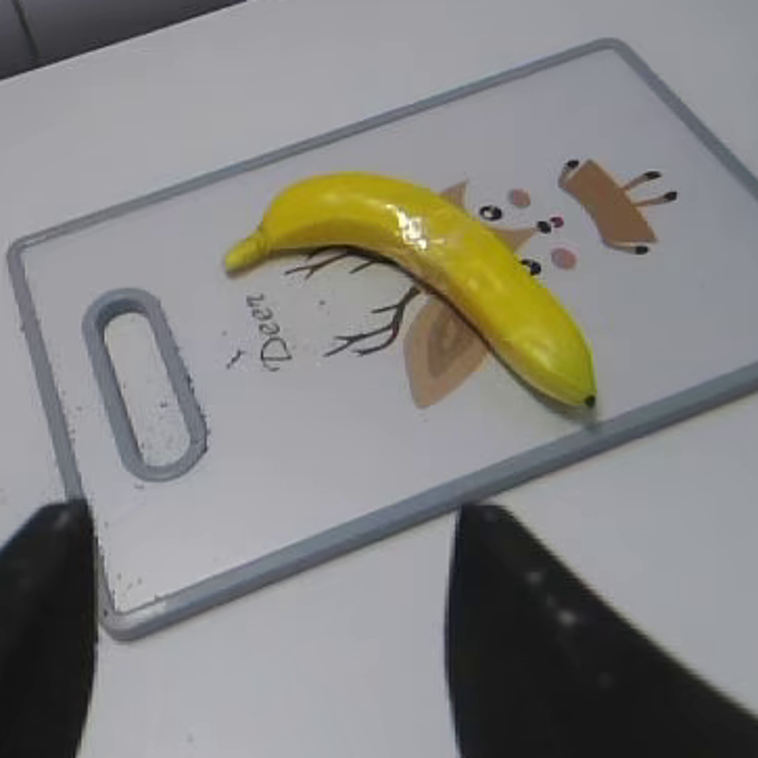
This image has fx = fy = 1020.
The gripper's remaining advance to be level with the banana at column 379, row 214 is 368mm.
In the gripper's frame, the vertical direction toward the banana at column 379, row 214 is down.
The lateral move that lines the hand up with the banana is 55mm to the right.
